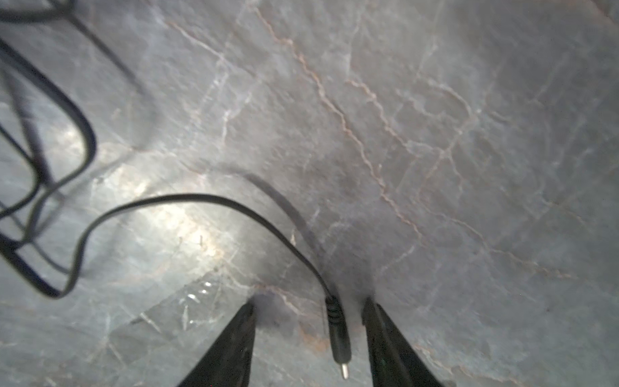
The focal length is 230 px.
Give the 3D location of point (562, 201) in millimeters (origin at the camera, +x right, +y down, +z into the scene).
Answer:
(93, 3, 83)

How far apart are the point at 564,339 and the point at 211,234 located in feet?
0.54

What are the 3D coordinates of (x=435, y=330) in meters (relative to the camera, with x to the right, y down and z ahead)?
(0.056, 0.057, 0.103)

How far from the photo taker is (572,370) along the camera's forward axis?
0.11 meters

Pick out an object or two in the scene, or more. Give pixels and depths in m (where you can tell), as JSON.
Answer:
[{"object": "thin black cable", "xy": [199, 199]}, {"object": "small black barrel plug", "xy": [339, 339], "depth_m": 0.095}]

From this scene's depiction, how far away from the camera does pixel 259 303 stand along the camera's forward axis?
0.10m

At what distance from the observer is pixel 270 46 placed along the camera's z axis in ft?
0.21

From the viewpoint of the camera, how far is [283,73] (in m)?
0.07

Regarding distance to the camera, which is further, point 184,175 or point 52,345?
point 52,345

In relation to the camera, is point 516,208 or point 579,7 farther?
point 516,208

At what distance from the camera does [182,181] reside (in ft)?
0.26

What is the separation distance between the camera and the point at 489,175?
79 mm

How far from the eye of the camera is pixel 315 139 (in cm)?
7.4

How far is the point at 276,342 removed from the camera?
0.339 ft

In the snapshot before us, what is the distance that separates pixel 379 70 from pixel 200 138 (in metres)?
0.06

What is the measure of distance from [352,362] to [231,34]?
5.19 inches

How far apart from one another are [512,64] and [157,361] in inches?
6.85
